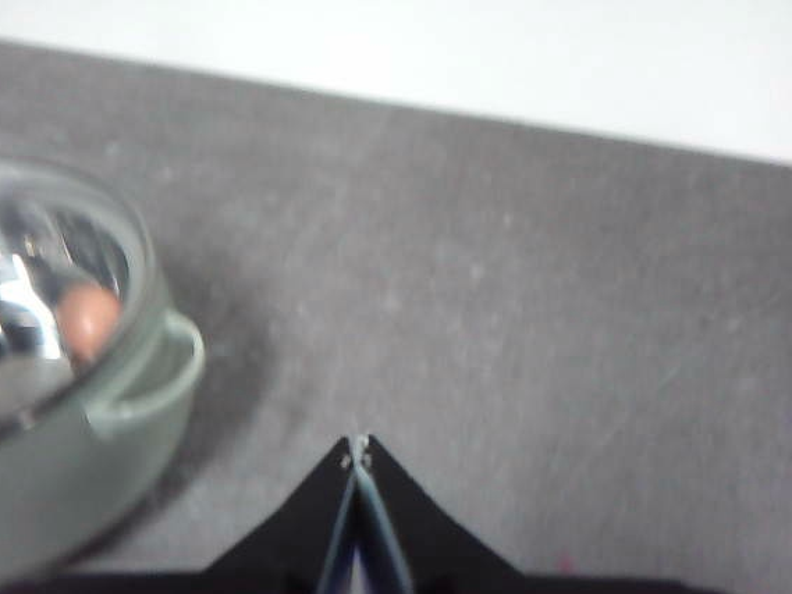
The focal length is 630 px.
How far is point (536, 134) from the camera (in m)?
0.71
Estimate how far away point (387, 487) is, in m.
0.10
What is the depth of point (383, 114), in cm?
73.5
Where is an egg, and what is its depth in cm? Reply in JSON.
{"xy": [88, 309], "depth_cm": 39.9}
